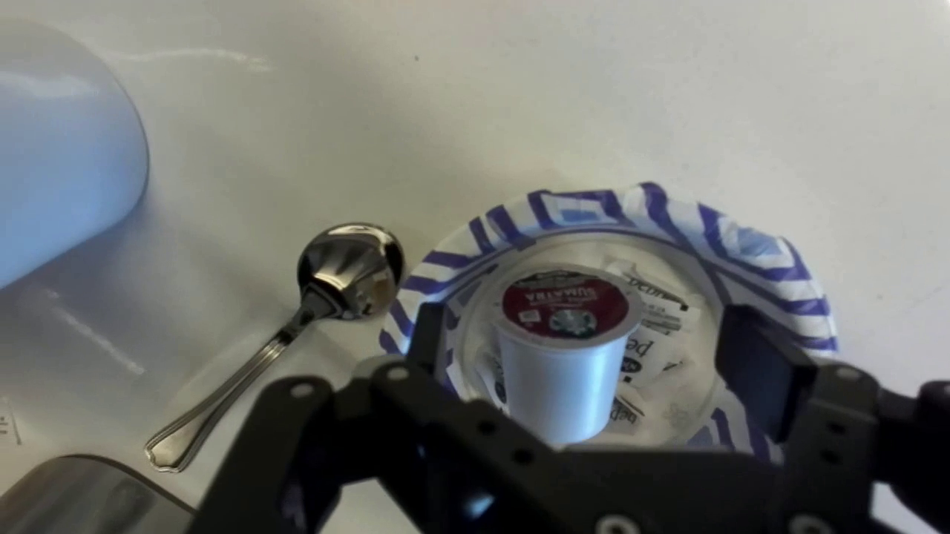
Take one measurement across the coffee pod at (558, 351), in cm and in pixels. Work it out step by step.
True size ~ 4.2 cm
Edges: (496, 331), (619, 371)
Size in pixels = sqrt((619 - 496)**2 + (371 - 331)**2) = 129 px
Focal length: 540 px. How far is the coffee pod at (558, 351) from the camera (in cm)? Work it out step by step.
Depth = focal length * true size / size in pixels = 540 * 4.2 / 129 = 17.6 cm
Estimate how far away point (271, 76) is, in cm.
18.3
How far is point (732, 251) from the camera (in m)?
0.156
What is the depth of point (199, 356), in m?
0.230
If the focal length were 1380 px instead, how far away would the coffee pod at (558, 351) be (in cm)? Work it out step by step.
Depth = focal length * true size / size in pixels = 1380 * 4.2 / 129 = 44.9 cm
